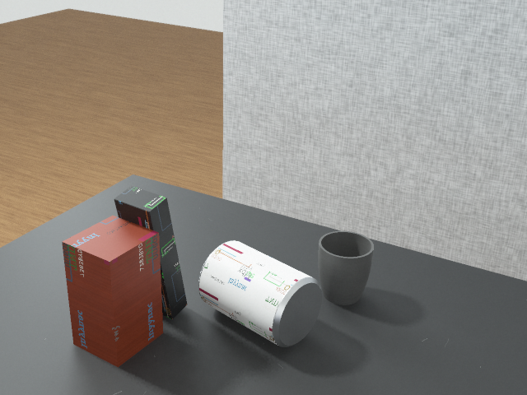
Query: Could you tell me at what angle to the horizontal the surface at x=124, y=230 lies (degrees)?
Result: 0°
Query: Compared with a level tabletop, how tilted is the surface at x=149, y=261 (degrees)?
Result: 90°
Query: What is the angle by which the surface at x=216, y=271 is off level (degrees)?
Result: 51°
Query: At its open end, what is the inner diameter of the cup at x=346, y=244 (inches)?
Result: 2 inches
